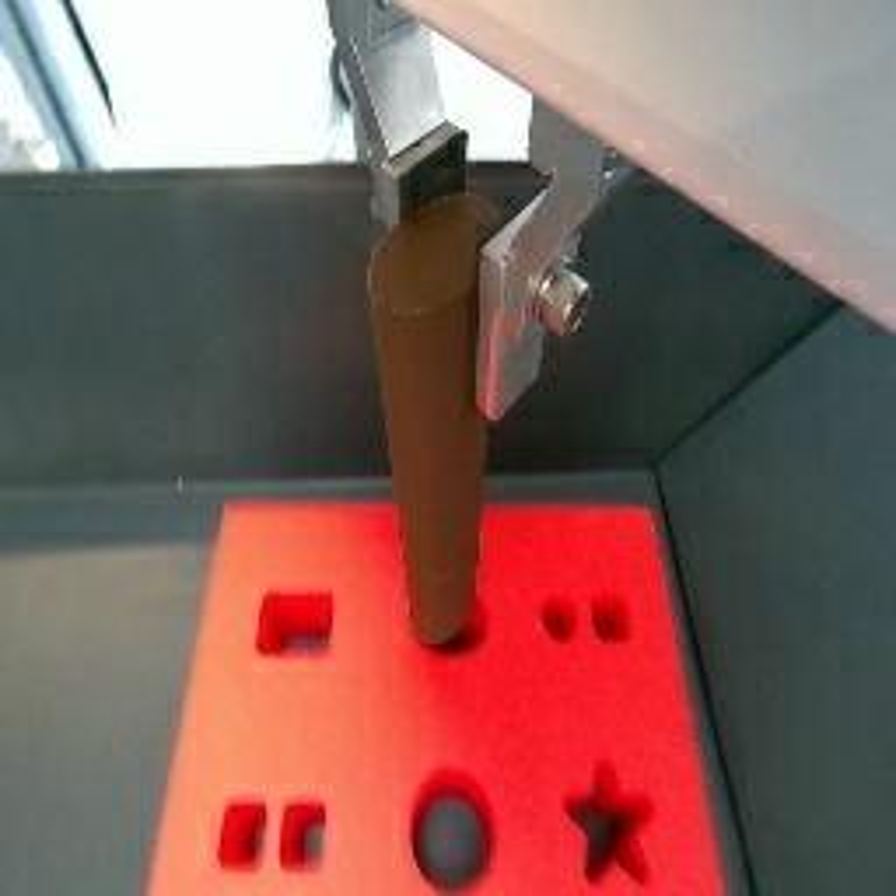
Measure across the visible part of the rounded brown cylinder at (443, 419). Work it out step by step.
Actual span ≈ 2.8 cm
Edges: (386, 417), (484, 421)
Span in pixels = √((484 - 386)² + (421 - 417)²) = 98 px
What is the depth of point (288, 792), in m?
0.23
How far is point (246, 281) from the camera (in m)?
0.29
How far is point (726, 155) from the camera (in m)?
0.07
